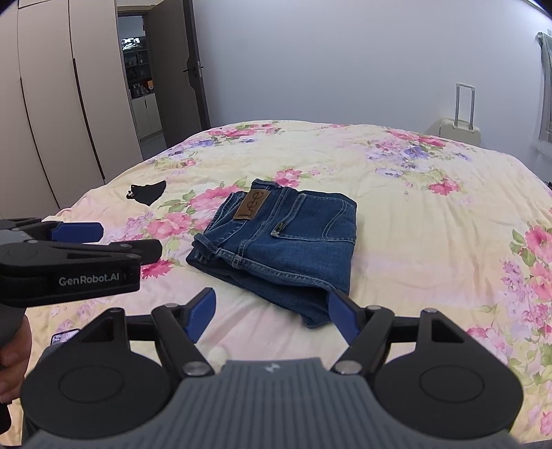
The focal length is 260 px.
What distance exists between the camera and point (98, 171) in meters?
1.554

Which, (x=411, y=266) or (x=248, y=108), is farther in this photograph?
(x=248, y=108)

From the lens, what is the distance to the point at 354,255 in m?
0.416

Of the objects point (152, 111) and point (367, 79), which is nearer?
point (367, 79)

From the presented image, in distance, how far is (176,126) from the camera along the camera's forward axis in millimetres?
2650

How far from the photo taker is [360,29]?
1516 millimetres

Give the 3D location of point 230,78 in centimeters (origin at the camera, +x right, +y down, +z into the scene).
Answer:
(-42.9, -155.8, 225.3)

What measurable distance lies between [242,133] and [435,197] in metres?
0.865

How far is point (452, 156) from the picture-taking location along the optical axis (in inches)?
28.96

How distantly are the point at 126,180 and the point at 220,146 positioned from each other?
39.5 centimetres

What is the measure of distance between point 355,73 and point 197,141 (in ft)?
5.072

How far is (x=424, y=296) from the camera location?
32.4 cm

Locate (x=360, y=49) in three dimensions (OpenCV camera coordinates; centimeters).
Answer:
(71.1, -149.1, 162.8)

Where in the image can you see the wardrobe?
[52,104]

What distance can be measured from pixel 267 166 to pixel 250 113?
193.4 cm

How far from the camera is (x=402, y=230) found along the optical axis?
45.3 cm

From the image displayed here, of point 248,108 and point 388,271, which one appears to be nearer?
point 388,271

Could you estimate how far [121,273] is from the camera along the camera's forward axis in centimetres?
12.2
